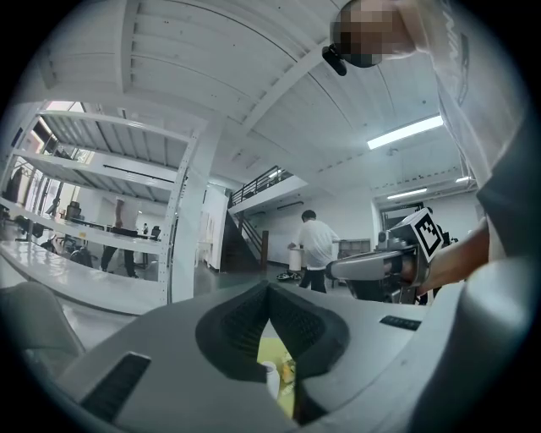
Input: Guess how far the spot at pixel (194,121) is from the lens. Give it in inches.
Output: Approx. 55.6 in.
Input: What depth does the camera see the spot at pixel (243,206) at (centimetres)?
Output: Approx. 571.7 cm.
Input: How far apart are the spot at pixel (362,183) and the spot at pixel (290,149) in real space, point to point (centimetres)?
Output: Approx. 247.7 cm.
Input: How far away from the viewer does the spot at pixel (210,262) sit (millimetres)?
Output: Approx. 3493 mm.
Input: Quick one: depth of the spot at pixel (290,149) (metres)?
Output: Approx. 2.322 m.
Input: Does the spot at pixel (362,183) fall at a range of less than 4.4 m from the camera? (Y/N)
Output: Y.
